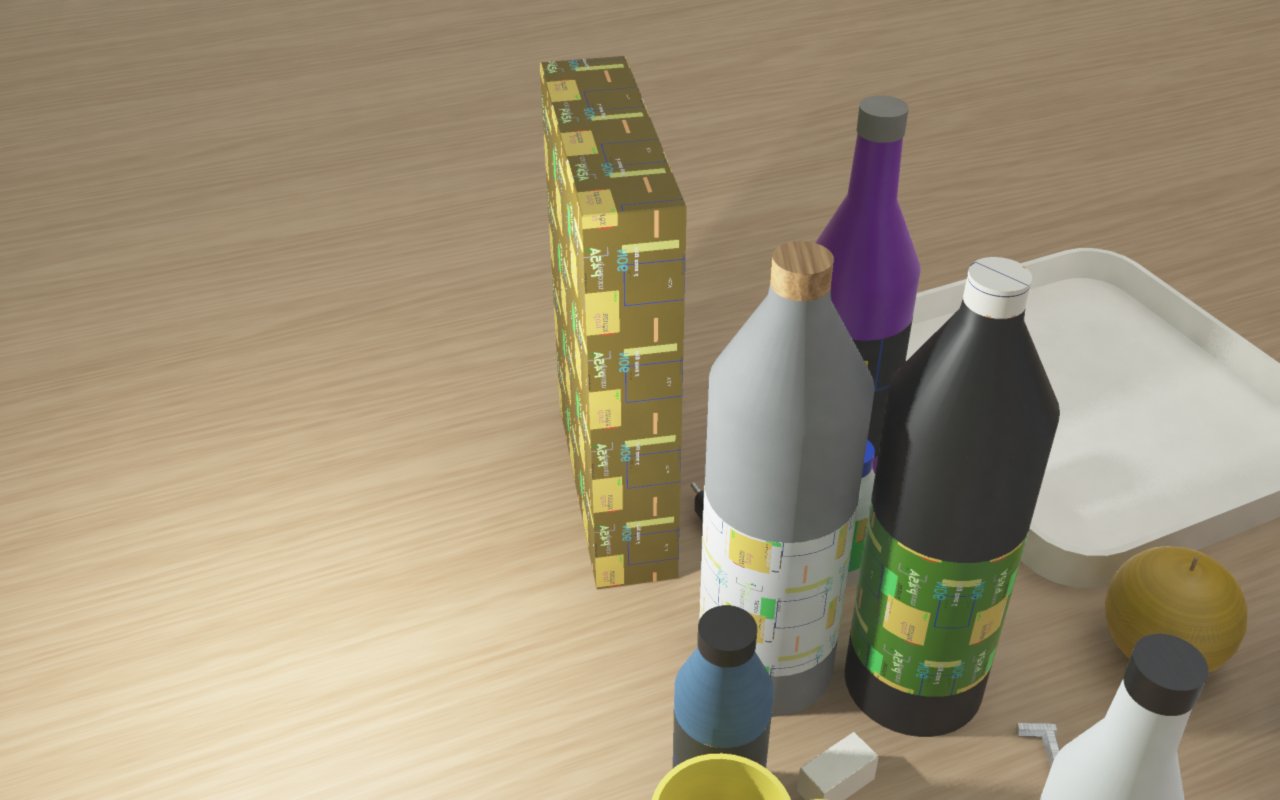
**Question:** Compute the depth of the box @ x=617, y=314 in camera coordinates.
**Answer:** around 71.4 centimetres

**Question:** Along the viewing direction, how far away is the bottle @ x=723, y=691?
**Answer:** around 63.0 centimetres

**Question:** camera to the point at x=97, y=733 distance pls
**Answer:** around 76.8 centimetres

